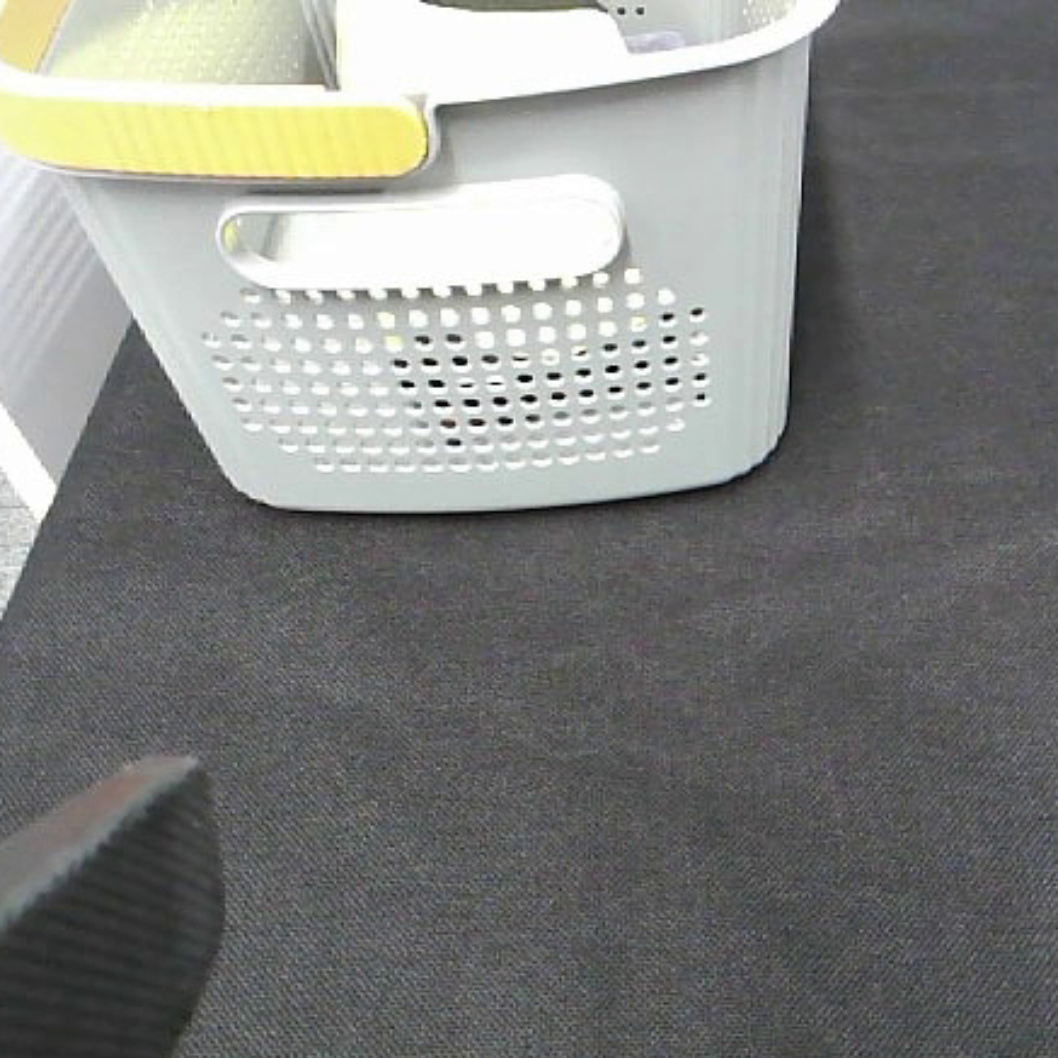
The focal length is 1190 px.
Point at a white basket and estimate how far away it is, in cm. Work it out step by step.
Position in the image: (529, 320)
Edge pixels: (181, 391), (797, 203)
Span in pixels = sqrt((797 - 181)^2 + (391 - 203)^2) = 644 px
Real span ≈ 22.2 cm
Distance = focal length * real span / span in pixels = 1190 * 22.2 / 644 = 41.0 cm
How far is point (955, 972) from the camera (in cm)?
34.8
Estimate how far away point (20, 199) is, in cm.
64.0
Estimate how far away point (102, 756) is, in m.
0.41
